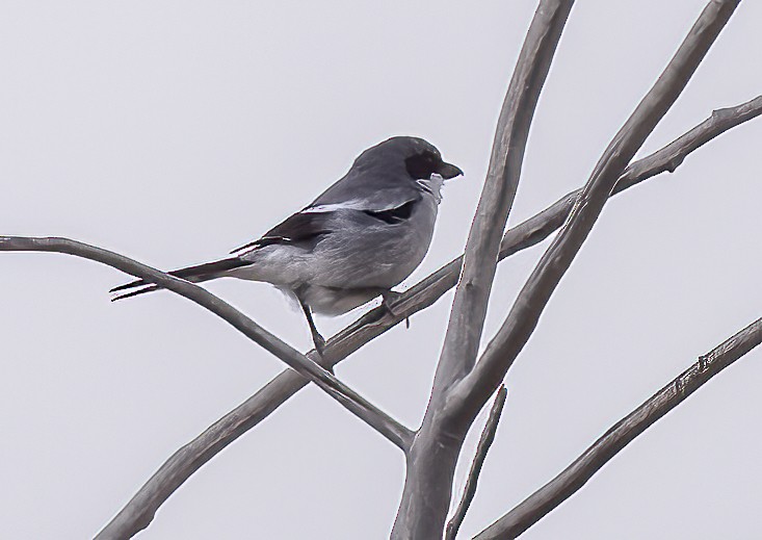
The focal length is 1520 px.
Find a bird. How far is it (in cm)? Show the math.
Pixel: (343, 236)
Edges: (112, 299), (462, 174)
Span in pixels = √((462 - 112)² + (299 - 174)²) = 372 px
True span ≈ 20.0 cm
Distance = focal length · true span / span in pixels = 1520 · 20.0 / 372 = 81.7 cm
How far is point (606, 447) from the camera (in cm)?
52.4
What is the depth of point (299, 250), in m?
0.81
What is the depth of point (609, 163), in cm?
50.8
